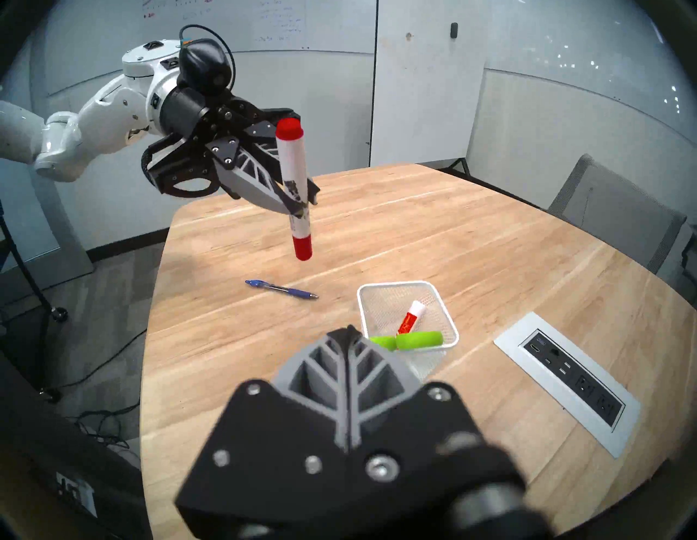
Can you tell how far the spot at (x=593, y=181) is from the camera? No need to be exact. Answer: around 77 centimetres
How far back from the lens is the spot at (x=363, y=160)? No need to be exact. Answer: around 238 centimetres
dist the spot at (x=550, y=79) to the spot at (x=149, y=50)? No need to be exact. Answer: around 276 centimetres
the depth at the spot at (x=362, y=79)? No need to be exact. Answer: around 197 centimetres
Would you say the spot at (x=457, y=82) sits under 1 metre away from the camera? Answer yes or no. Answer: no
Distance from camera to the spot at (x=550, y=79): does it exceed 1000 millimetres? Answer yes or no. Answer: yes
